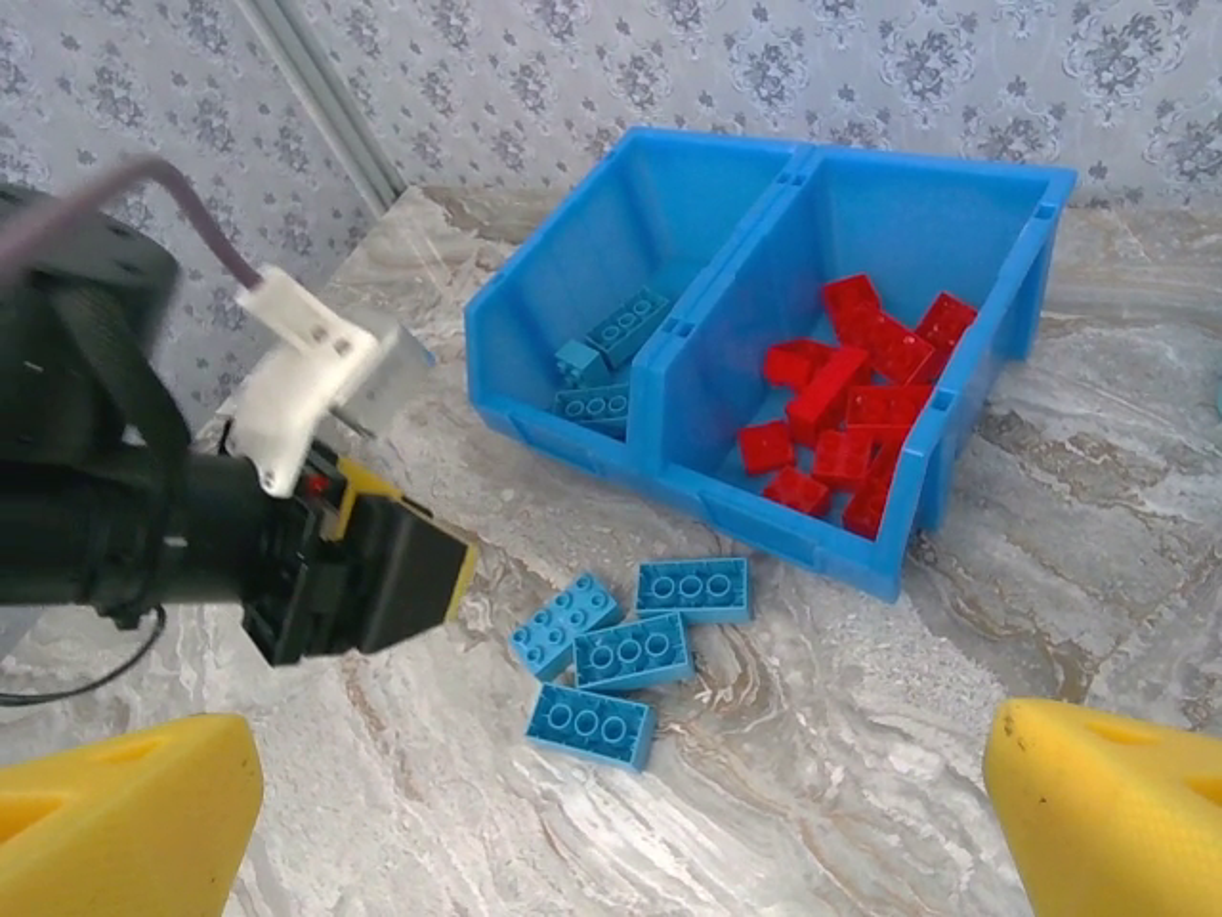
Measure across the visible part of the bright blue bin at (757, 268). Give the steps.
Real size ≈ 24.7 cm
Edges: (671, 503), (829, 147)
Apparent size = sqrt((829 - 671)^2 + (503 - 147)^2) = 389 px
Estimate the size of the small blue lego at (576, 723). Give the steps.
Real size ≈ 6.8 cm
Edges: (534, 714), (651, 740)
Apparent size = sqrt((651 - 534)^2 + (740 - 714)^2) = 120 px
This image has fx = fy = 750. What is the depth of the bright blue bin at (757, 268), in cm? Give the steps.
Depth = focal length * real size / apparent size = 750 * 24.7 / 389 = 47.6 cm
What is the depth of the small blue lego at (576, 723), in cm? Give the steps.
Depth = focal length * real size / apparent size = 750 * 6.8 / 120 = 42.5 cm
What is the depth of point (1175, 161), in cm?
49.5
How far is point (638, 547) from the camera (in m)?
0.48
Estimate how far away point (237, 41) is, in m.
0.71
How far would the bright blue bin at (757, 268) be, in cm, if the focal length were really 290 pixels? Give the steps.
Depth = focal length * real size / apparent size = 290 * 24.7 / 389 = 18.4 cm
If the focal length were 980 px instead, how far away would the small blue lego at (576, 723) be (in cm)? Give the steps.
Depth = focal length * real size / apparent size = 980 * 6.8 / 120 = 55.5 cm
